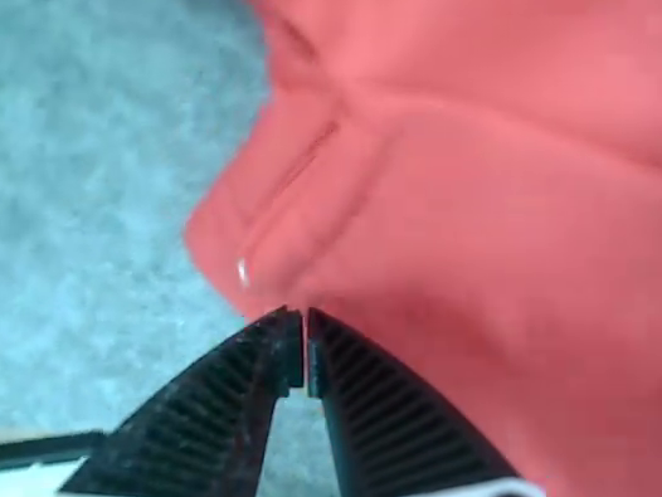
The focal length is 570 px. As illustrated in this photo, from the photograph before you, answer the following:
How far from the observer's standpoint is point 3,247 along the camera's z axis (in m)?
0.130

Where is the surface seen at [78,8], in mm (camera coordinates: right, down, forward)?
(-45, -43, 104)

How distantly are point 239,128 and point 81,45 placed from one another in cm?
3.2

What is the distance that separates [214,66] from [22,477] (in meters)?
0.129

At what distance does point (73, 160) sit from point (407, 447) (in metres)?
0.086

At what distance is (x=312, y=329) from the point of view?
126 millimetres

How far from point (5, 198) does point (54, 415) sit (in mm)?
64

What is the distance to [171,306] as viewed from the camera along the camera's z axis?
5.30 inches

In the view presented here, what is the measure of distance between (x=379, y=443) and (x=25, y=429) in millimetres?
115

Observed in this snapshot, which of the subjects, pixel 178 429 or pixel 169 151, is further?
pixel 169 151

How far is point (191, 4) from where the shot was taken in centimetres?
10.2

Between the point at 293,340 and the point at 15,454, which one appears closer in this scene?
the point at 293,340

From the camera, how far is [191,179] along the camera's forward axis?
11.9 cm

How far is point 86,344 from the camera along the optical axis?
0.465ft

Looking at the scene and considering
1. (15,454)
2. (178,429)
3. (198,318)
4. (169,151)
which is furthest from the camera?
(15,454)

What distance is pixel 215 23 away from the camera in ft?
0.340

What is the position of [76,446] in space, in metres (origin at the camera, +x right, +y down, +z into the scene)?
(-0.070, 0.054, 0.159)

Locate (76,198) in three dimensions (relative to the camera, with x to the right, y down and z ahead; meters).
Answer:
(-0.054, -0.011, 0.122)

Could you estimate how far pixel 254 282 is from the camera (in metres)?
0.131

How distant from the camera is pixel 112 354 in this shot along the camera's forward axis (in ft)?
0.469

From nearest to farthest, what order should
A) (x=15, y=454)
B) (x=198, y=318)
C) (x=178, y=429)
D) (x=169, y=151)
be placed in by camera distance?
(x=178, y=429), (x=169, y=151), (x=198, y=318), (x=15, y=454)

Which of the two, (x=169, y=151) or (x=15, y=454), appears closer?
(x=169, y=151)

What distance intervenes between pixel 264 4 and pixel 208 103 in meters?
0.021
